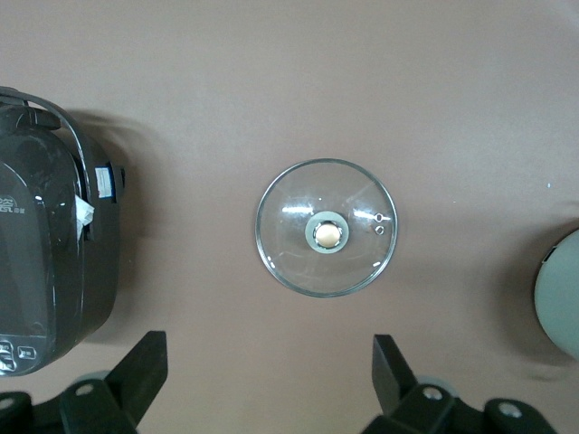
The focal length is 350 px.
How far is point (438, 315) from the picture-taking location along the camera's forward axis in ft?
2.023

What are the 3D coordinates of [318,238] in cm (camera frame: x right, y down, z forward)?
(4.1, 2.7, 54.6)

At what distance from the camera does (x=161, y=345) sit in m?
0.145

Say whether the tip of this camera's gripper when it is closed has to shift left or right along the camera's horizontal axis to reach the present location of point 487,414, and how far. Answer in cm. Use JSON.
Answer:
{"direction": "right", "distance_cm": 6.6}

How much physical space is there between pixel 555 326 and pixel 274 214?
1.632 ft

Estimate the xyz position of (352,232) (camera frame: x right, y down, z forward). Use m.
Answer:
(0.103, 0.020, 0.602)

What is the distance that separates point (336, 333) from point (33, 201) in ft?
1.634

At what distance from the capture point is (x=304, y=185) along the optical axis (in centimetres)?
59.4

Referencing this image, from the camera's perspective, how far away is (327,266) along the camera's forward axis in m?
0.612

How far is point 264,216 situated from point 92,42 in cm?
40.5

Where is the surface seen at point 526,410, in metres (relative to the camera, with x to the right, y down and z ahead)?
(0.064, 0.052, 0.095)

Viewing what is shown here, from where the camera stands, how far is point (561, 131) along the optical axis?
1.857ft

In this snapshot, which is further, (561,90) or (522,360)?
(522,360)

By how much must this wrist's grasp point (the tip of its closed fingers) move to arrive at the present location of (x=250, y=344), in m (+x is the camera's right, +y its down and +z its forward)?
(-0.067, 0.164, 0.475)

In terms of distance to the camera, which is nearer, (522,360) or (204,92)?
(204,92)

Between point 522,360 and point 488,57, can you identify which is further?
point 522,360

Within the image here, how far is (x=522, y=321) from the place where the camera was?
0.612 metres

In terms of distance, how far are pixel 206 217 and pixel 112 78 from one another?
0.280 m

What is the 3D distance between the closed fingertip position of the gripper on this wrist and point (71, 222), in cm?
41.4

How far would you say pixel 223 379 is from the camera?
651 mm

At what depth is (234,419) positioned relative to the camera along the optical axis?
66.1 cm

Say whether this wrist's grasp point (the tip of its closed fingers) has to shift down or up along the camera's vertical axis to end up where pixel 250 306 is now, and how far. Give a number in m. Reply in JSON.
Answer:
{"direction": "down", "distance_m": 0.092}

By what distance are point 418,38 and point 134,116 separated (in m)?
0.483

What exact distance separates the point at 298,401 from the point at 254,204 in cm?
37.6

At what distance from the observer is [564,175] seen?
57.5 cm
